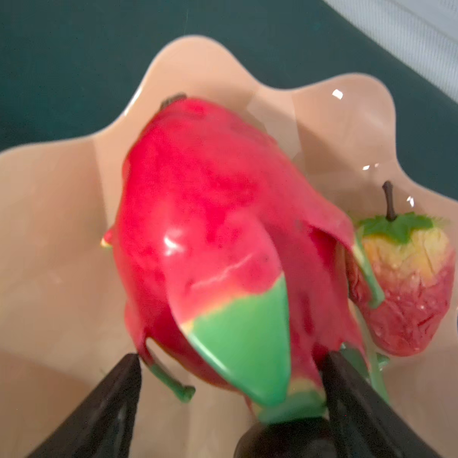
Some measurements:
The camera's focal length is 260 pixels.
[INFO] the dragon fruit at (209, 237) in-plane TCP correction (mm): 4 left and 52 up
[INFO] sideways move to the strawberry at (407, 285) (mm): 98 right
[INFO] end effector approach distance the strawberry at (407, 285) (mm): 45
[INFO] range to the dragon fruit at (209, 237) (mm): 71
